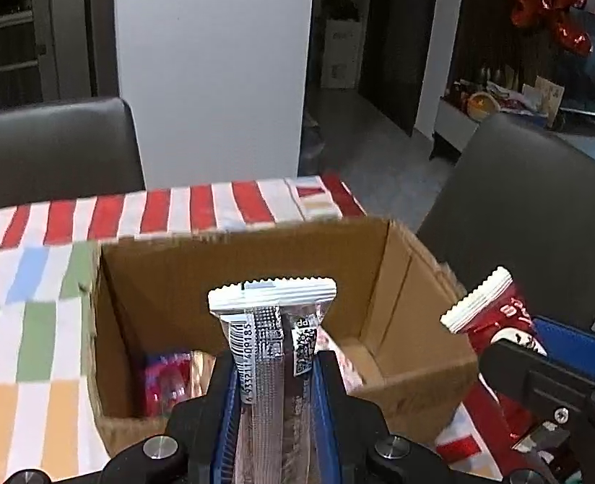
- Find the depth of the pink wrapper near (165, 382). Give it in cm.
- The distance between the lens and the pink wrapper near (165, 382) is 33.2cm.
- Can you tell how far the spot at pixel (339, 61) is from the camera in cm?
- Measured from the camera, the spot at pixel (339, 61) is 339.9cm away.
- is the slim silver bar near (274, 382) more distant from the lens than the spot at pixel (68, 134)
Reply YES or NO.
- NO
- depth from camera for the spot at pixel (467, 83)
Give it in cm.
- Along the camera's viewing axis, the spot at pixel (467, 83) is 224.6cm out.
- How far is the slim silver bar near (274, 382) from the spot at pixel (328, 212) in cm?
- The direct distance between the slim silver bar near (274, 382) and the spot at pixel (328, 212) works out to 52.9cm.
